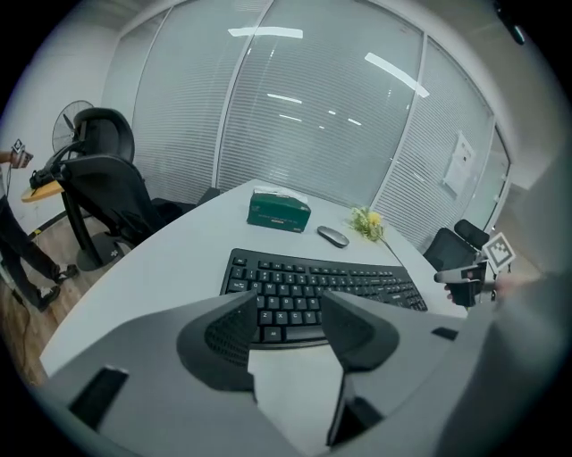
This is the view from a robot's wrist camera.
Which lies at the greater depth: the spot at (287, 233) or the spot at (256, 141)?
It's the spot at (256, 141).
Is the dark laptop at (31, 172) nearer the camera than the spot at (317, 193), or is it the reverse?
I can't see the dark laptop here.
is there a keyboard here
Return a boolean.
True
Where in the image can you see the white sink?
I'd need a view that shows the white sink, and this one doesn't.
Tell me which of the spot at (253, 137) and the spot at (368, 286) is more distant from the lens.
The spot at (253, 137) is more distant.
